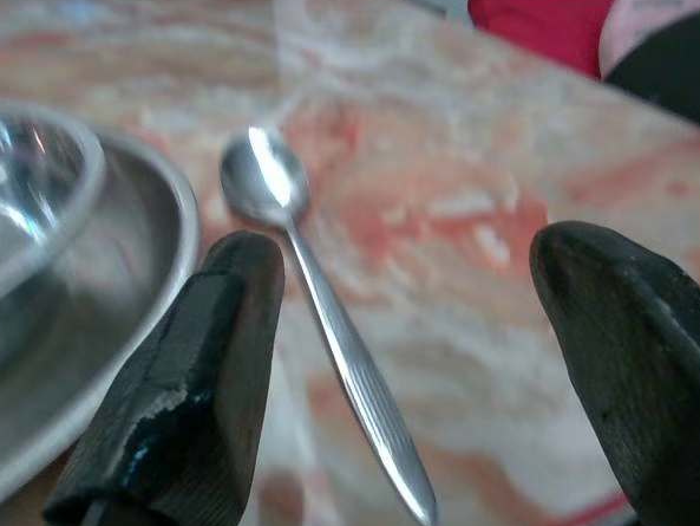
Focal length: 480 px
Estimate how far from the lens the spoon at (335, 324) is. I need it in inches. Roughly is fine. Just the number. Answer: 7
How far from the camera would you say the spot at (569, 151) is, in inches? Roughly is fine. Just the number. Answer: 11
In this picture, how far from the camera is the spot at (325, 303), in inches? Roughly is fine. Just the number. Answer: 7
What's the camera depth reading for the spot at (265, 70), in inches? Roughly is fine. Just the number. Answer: 15
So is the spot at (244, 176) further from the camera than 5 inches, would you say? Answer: Yes
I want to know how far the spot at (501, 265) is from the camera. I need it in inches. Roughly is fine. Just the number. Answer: 8
